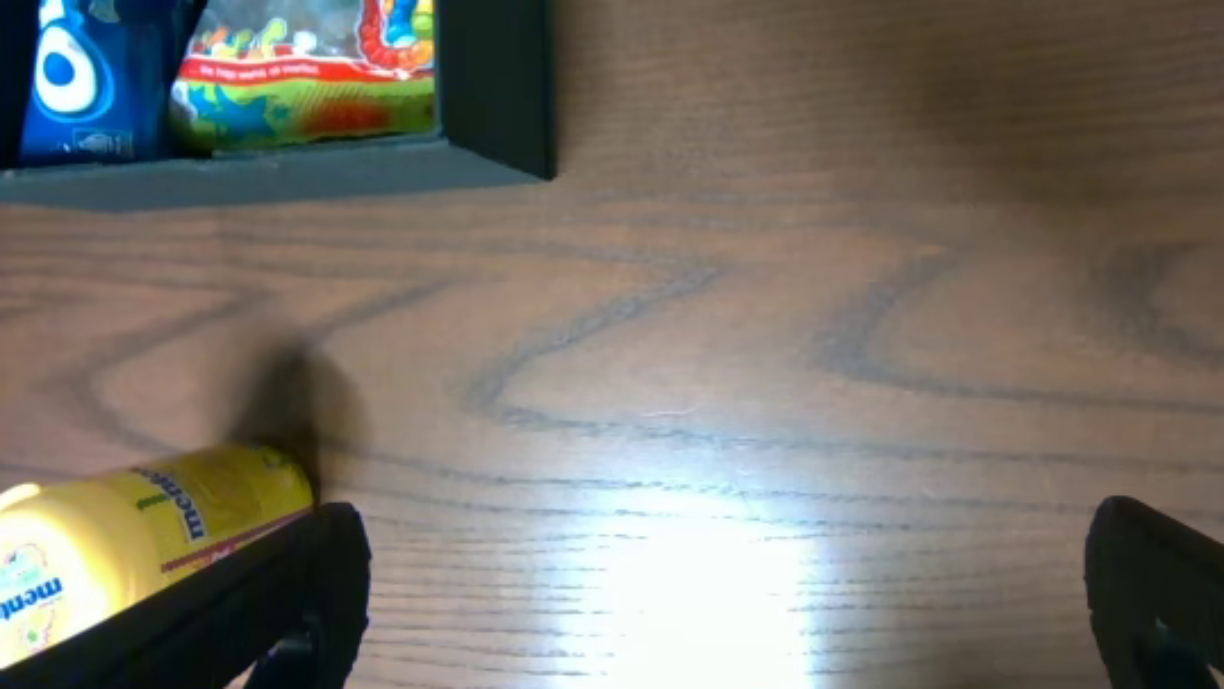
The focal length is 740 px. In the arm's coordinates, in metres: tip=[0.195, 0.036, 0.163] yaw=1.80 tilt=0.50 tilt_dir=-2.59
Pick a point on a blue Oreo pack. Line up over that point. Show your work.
Blue Oreo pack: pixel (117, 5)
Going straight down, the gripper lands at: (797, 404)
Offset right in the image ≈ -0.243 m
Offset up in the image ≈ 0.142 m
Image right, in the arm's axes = (cos(yaw), sin(yaw)) = (cos(1.80), sin(1.80)) = (-0.227, 0.974)
Image up, in the arm's axes = (-sin(yaw), cos(yaw)) = (-0.974, -0.227)
Move = offset right × image right + offset up × image up = -0.243 × (-0.227, 0.974) + 0.142 × (-0.974, -0.227) = (-0.083, -0.269) m
New position = tip + move = (0.195, 0.036) + (-0.083, -0.269) = (0.112, -0.233) m
Length of the move = √((-0.083)² + (-0.269)²) = 0.282 m
Lined up already (within 0.02 m)? 0.282 ≥ 0.02, so no
